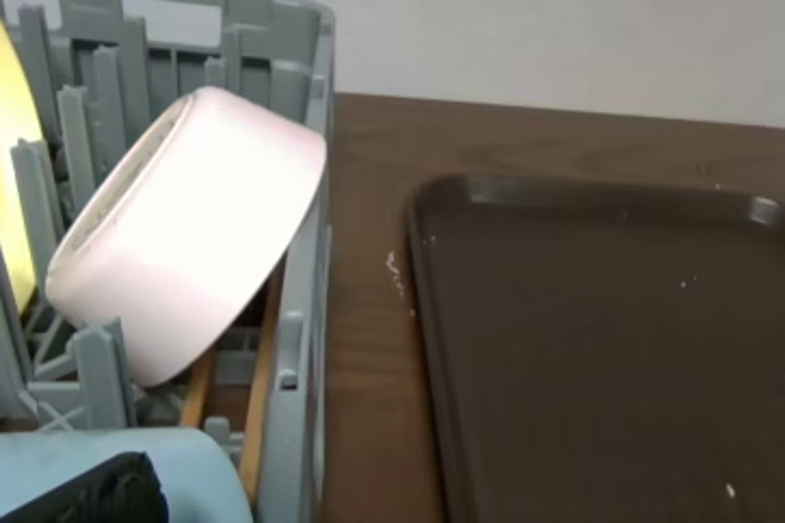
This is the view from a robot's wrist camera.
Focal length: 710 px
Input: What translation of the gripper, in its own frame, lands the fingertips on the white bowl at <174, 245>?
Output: 4.1 inches to the left, 1.2 inches down, 5.3 inches forward
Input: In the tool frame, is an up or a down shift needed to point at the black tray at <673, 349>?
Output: Down
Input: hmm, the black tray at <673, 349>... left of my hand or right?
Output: Right
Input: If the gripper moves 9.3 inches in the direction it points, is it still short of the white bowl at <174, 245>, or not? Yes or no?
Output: No
